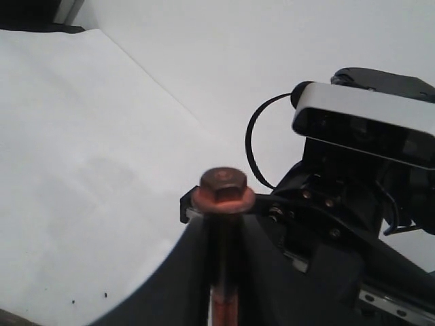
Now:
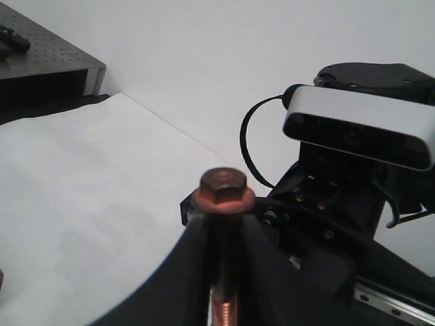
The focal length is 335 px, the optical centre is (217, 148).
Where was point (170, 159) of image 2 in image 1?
[151, 115]
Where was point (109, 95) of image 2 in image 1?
[84, 28]
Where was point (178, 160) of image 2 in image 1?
[160, 117]
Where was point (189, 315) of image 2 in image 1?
on the gripper
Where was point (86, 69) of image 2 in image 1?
out of view
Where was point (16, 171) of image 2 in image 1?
out of view
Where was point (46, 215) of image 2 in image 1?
[9, 149]
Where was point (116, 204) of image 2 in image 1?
[94, 152]
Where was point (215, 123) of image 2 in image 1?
[204, 86]
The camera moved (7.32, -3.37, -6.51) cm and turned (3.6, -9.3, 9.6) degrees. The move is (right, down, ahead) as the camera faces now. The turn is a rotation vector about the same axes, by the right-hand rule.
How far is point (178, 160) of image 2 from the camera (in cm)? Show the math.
Match in image 1: (160, 117)
Lens distortion: small
Without the rotation = (160, 117) rotated by (-3.6, 9.3, -9.6) degrees = (212, 144)
Disparity in x = 212 − 178 = 34 px
Pixels from centre = 212 − 217 = -5 px
Depth = (focal length × move right − pixels from centre × move ahead) / disparity = (335 × 7.32 − (-5) × (-6.51)) / 34 = (2452.2 − 32.55) / 34 = 2419.65 / 34 = 71.2 cm
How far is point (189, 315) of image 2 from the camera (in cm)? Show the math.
Match in image 1: it moves with the camera, so can't triangulate
Depth ≈ 6.2 cm
